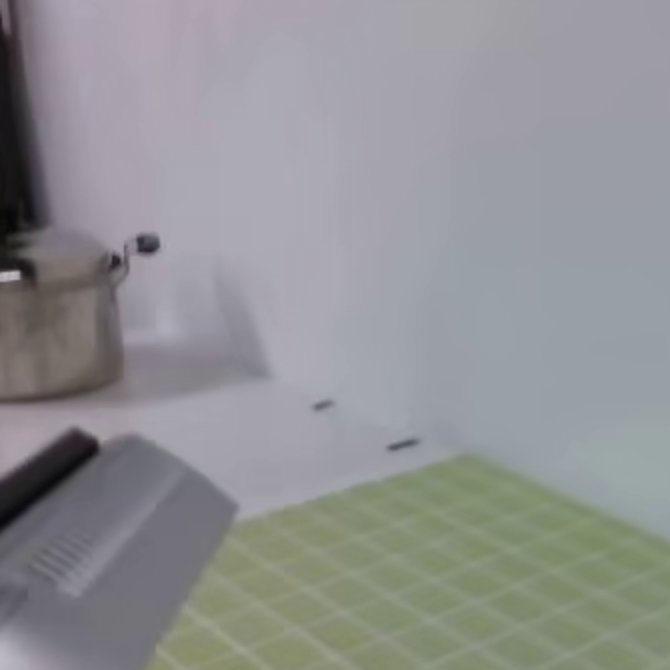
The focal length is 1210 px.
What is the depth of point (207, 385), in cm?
131.1
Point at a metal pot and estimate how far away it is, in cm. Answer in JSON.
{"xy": [31, 331], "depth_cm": 124.1}
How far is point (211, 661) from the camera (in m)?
0.774
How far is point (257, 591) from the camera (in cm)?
86.4
